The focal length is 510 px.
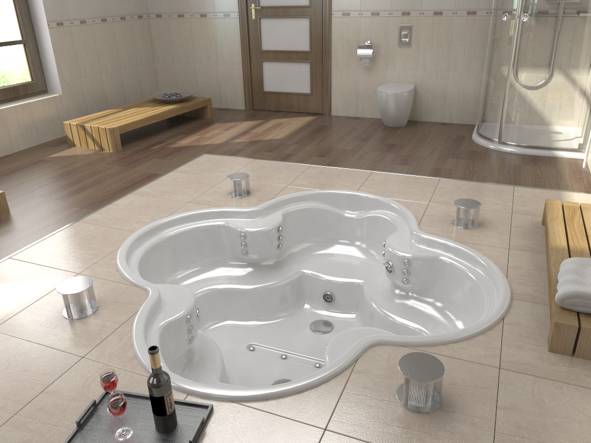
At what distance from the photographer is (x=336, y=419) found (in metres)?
1.67

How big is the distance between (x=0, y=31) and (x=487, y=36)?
174 inches

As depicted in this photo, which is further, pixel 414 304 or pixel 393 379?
pixel 414 304

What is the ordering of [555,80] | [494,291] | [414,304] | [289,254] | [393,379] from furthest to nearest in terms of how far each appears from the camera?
1. [555,80]
2. [289,254]
3. [414,304]
4. [494,291]
5. [393,379]

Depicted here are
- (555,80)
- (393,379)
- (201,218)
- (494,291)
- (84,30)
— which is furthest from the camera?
(84,30)

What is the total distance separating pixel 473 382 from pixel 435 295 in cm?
106

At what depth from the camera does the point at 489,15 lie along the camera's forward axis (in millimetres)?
4688

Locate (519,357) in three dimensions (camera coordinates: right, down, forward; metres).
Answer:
(0.84, 0.51, 1.93)

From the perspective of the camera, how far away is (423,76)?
512cm

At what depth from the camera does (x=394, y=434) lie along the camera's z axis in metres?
1.61

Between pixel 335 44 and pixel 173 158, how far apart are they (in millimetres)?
2198

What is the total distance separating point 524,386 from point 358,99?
414 cm

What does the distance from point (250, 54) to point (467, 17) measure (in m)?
2.34

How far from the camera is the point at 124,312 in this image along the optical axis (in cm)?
227

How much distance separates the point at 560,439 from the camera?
157 cm

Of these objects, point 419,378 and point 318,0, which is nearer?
point 419,378

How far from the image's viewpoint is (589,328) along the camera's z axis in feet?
6.08

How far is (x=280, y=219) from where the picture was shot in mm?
3263

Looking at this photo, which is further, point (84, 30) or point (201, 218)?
point (84, 30)

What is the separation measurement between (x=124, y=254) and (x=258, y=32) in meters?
3.69

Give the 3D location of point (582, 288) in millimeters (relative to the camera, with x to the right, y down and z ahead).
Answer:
(1083, 251, 1930)

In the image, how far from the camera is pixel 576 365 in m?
1.88

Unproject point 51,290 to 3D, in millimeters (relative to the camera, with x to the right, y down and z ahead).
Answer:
(-1168, 330, 2452)
